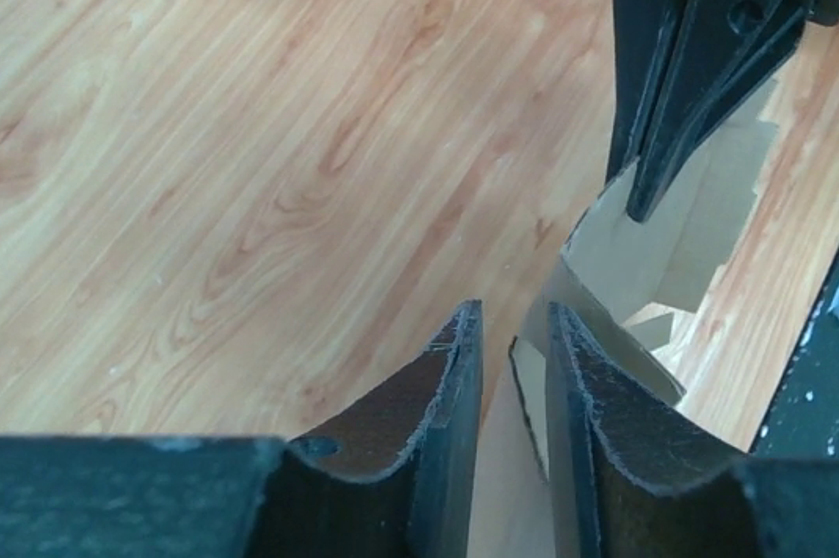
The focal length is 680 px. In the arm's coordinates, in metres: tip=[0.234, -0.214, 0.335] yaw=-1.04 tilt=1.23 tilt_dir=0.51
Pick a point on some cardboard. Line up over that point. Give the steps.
Cardboard: pixel (610, 265)
Spot straight below the gripper: (478, 422)
Gap right in the picture ≈ 0.036 m
Gap up in the picture ≈ 0.032 m
Picture right, in the arm's axes = (cos(yaw), sin(yaw)) = (cos(-1.04), sin(-1.04)) = (0.506, -0.862)
Picture up, in the arm's axes = (-sin(yaw), cos(yaw)) = (0.862, 0.506)
Move = gap right × picture right + gap up × picture up = 0.036 × (0.506, -0.862) + 0.032 × (0.862, 0.506) = (0.046, -0.015) m
Goal = tip + move = (0.234, -0.214) + (0.046, -0.015) = (0.280, -0.229) m
Distance to move = √(0.046² + (-0.015)²) = 0.048 m
Lined up already (within 0.02 m)? 0.048 ≥ 0.02, so no
